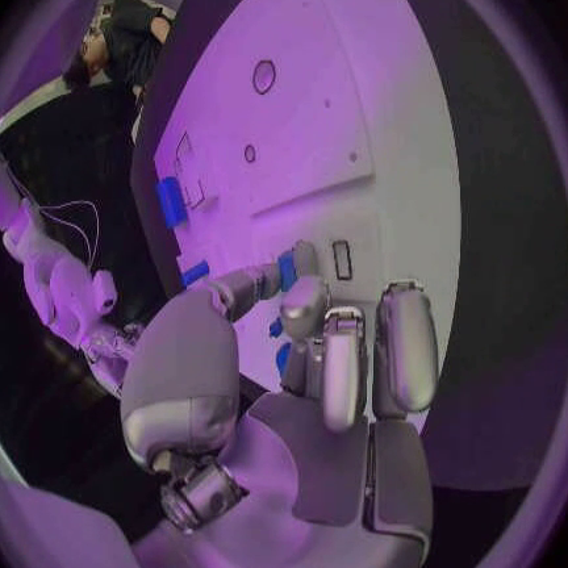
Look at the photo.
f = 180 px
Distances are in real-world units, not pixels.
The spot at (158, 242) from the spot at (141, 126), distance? approx. 25.1 cm
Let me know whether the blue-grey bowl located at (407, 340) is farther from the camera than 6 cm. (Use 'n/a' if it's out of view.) n/a
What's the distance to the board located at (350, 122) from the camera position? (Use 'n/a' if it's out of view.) approx. 8.9 cm
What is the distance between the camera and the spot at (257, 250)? approx. 17.8 cm
